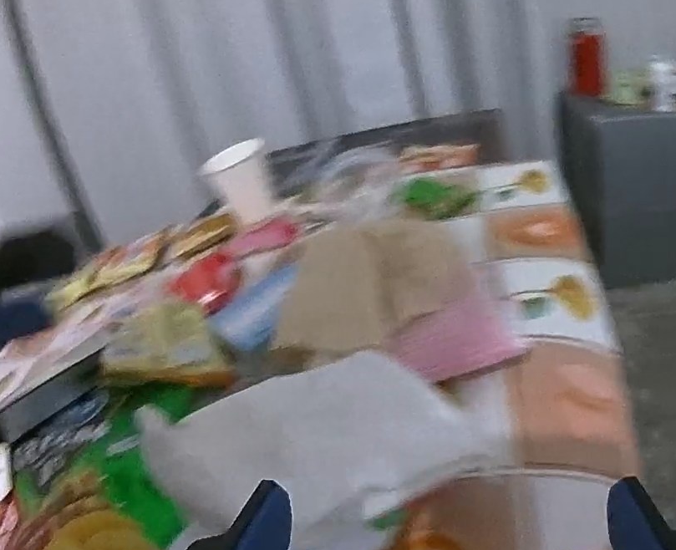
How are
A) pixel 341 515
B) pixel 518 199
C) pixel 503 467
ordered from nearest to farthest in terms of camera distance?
pixel 341 515
pixel 503 467
pixel 518 199

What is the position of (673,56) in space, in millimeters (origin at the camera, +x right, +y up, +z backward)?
(829, 628, -1071)

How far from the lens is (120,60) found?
1.186 meters

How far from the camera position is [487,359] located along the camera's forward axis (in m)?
0.280

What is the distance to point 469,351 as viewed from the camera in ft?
0.921

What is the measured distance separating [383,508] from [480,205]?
0.348m

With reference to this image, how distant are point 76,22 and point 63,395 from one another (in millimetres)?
1228

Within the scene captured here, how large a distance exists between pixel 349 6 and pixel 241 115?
0.376 m

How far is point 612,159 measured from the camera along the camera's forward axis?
2.942 ft

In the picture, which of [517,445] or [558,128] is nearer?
[517,445]

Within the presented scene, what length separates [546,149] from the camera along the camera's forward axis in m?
1.193

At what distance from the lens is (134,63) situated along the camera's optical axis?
1190 millimetres

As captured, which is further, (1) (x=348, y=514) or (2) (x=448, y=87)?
(2) (x=448, y=87)

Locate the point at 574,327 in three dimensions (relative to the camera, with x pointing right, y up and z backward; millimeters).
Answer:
(150, -31, -303)

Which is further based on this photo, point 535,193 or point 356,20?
point 356,20

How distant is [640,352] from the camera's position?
839 mm

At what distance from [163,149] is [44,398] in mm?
1082

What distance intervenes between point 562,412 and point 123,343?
0.263 meters

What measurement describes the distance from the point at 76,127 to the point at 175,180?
1.154ft

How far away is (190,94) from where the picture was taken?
1216mm

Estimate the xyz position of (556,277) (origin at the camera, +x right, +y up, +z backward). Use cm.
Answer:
(15.6, 0.2, -34.8)

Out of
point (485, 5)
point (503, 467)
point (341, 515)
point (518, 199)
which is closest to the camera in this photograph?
point (341, 515)

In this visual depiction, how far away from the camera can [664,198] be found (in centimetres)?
91.2
